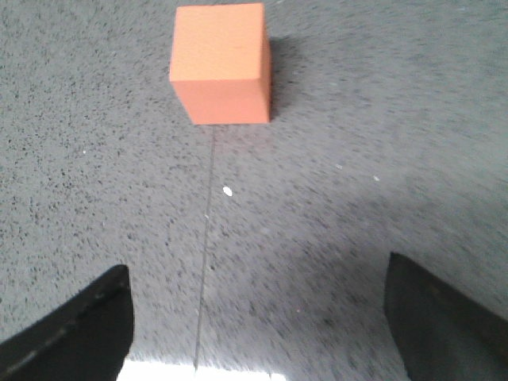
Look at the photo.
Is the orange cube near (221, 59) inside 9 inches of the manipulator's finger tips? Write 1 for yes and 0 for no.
1
